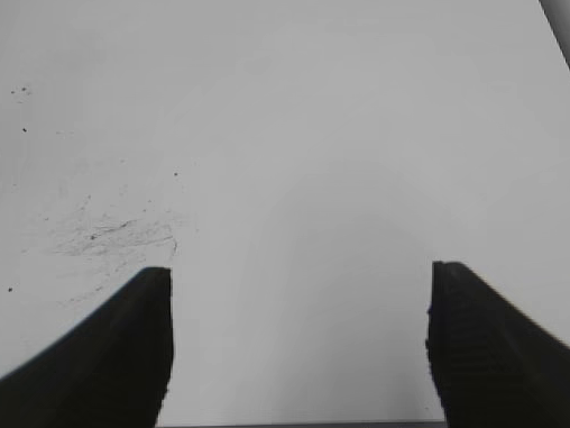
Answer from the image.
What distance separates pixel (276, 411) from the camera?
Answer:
about 334 mm
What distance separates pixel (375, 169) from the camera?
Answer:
about 434 mm
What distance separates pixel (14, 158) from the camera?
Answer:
about 449 mm
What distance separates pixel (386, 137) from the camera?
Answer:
about 452 mm
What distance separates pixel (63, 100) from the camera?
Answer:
about 485 mm
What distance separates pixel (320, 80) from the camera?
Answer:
about 492 mm
